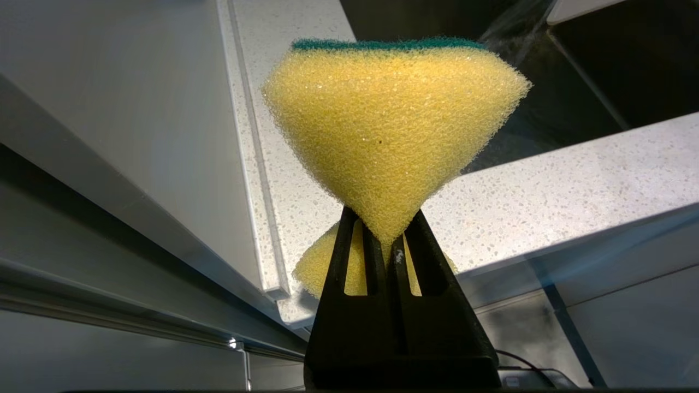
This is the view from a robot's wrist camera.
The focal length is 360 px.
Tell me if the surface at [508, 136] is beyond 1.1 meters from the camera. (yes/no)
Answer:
no
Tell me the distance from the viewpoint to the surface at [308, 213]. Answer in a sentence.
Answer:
The surface at [308, 213] appears at a camera distance of 36.9 centimeters.
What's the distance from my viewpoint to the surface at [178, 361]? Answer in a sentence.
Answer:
Seen from the camera, the surface at [178, 361] lies at a depth of 23.3 centimeters.
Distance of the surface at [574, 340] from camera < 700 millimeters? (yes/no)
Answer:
no
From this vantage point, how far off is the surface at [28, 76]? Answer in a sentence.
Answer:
From where the picture was taken, the surface at [28, 76] is about 9.1 centimeters away.
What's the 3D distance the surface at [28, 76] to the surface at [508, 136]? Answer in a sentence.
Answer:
A straight line from the surface at [28, 76] to the surface at [508, 136] would be 70.1 centimeters long.
